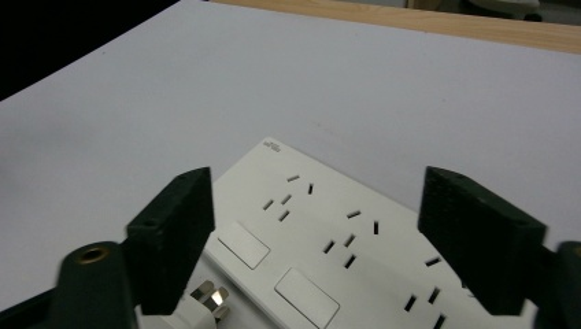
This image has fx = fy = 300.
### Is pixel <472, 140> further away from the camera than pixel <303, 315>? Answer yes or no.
yes

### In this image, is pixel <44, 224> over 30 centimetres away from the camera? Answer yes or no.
no

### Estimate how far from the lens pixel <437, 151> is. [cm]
21.0

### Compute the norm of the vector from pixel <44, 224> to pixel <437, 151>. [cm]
29.4

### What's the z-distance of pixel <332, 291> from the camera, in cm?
13.6

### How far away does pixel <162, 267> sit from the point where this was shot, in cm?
6.5

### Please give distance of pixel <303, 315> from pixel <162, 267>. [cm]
8.7

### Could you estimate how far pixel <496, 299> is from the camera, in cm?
7.1

